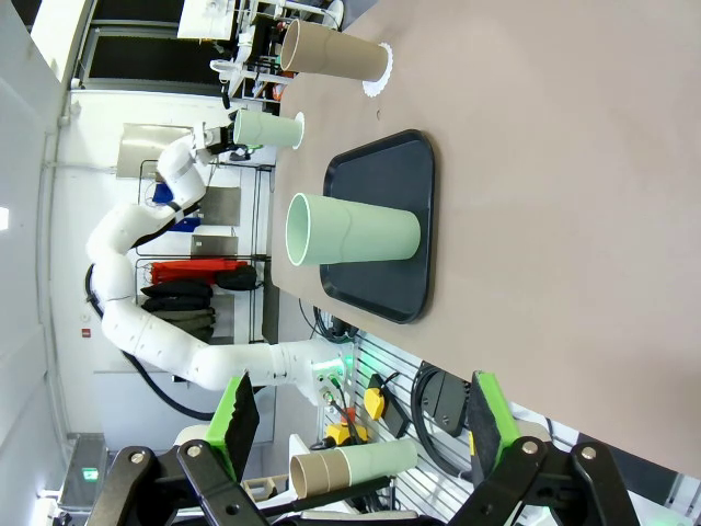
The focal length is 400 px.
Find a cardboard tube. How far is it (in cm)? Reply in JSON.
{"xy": [314, 48], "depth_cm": 51.1}
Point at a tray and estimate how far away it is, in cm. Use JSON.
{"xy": [388, 172], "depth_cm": 57.8}
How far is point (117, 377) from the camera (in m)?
3.475
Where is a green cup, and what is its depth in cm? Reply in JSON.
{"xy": [330, 230], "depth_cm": 44.2}
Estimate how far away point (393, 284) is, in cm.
56.6
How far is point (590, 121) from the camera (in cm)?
28.5
